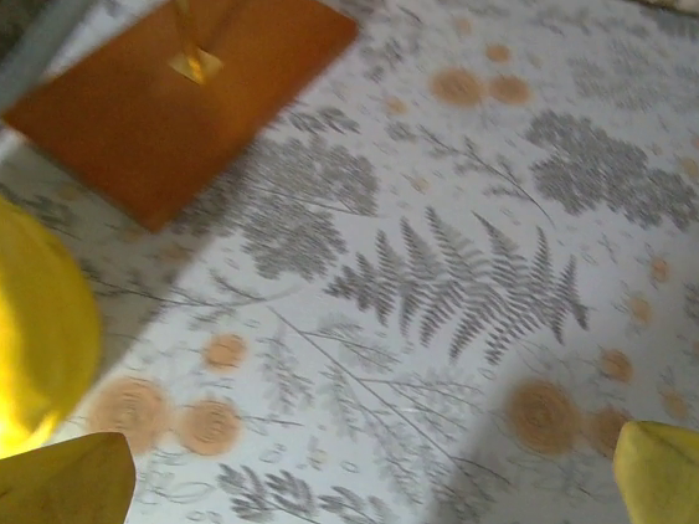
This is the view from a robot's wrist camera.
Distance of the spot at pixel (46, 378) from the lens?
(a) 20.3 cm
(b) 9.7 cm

a

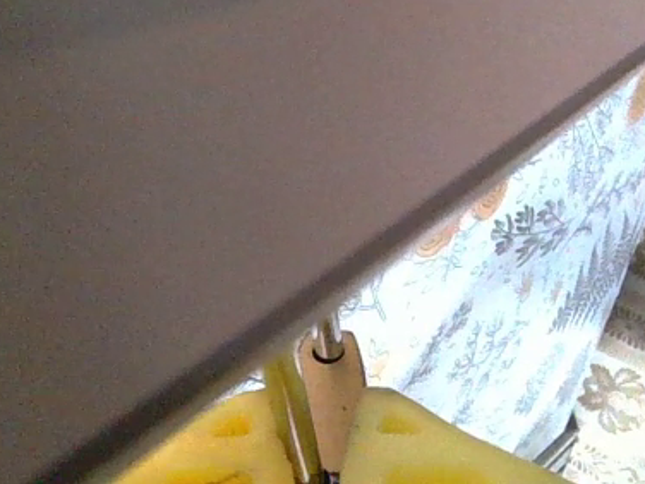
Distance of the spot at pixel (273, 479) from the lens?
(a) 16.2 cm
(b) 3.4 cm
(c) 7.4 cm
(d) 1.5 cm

c

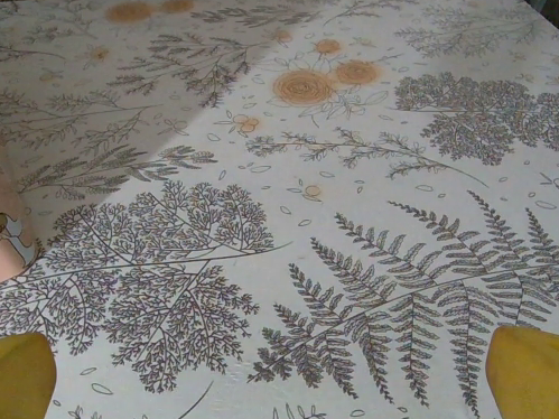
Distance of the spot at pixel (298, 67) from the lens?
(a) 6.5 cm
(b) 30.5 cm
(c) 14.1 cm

b

